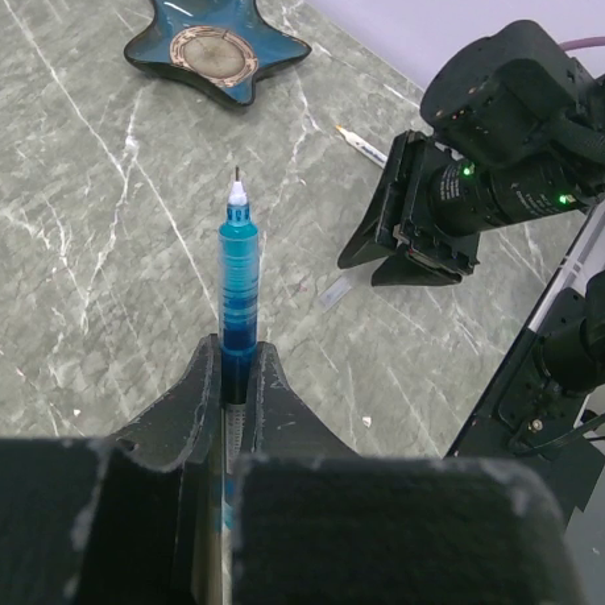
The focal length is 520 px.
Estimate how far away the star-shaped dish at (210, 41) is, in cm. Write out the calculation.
Actual span ≈ 17.9 cm
Edges: (152, 23), (302, 58)
Apparent span = √((302 − 152)² + (58 − 23)²) = 154 px
Depth = focal length × actual span ÷ apparent span = 520 × 17.9 ÷ 154 = 60.4 cm
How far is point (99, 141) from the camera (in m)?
0.528
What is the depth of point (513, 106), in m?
0.274
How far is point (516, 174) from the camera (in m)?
0.320
